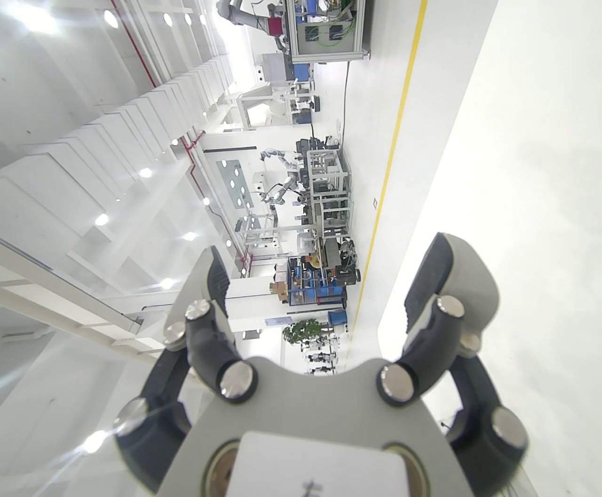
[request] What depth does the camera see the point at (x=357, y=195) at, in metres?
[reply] 3.730 metres
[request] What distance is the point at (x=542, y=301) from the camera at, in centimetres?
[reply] 20.5 centimetres
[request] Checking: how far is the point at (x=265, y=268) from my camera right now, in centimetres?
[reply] 681.9 centimetres
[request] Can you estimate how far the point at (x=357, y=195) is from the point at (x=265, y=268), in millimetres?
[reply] 4329 millimetres
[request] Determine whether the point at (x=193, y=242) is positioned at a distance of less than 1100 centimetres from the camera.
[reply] yes
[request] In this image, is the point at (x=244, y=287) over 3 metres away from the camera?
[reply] yes
